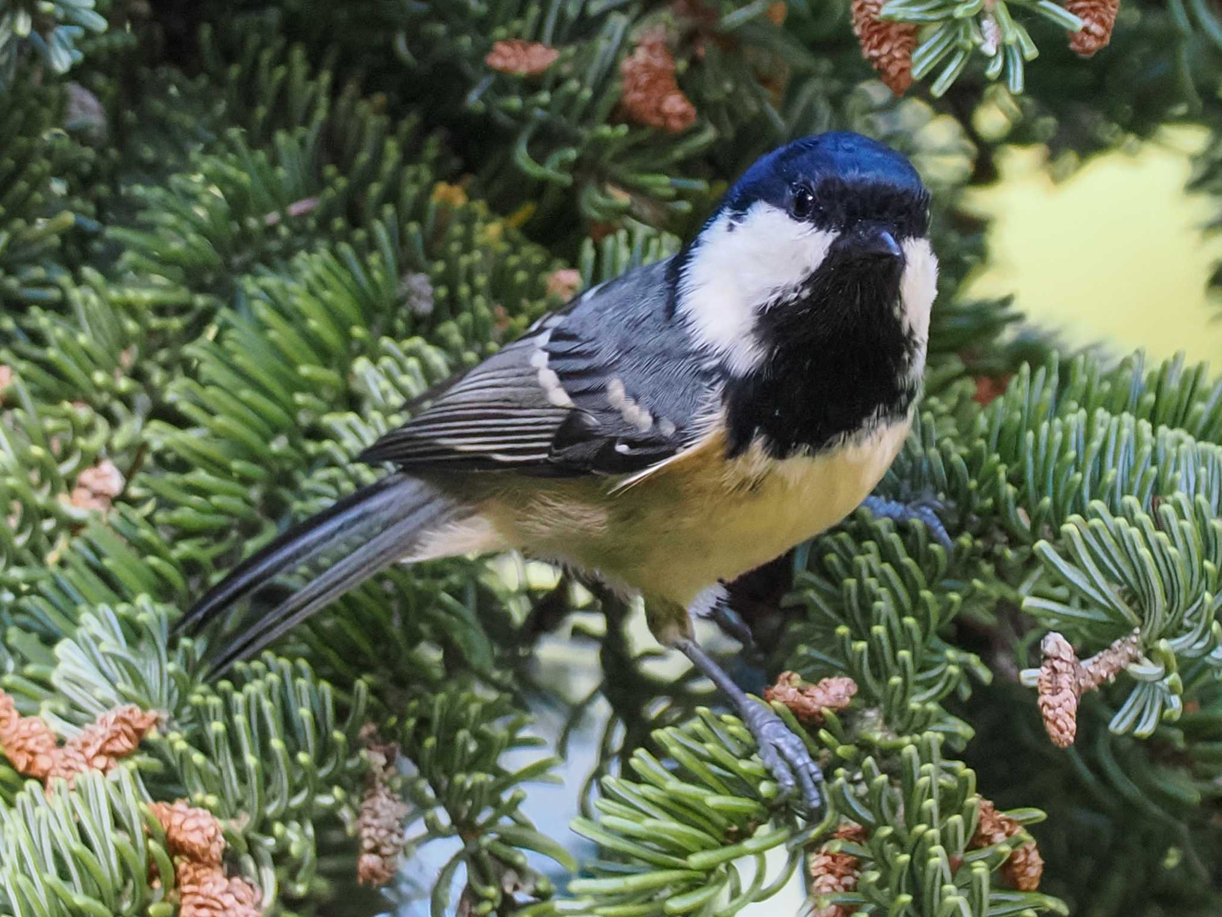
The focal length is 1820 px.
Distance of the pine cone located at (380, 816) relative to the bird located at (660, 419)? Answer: approx. 6.9 centimeters
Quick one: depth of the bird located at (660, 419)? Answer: approx. 25.9 centimeters
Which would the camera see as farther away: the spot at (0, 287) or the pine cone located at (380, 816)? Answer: the spot at (0, 287)
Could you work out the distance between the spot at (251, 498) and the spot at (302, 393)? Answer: approx. 1.7 centimeters
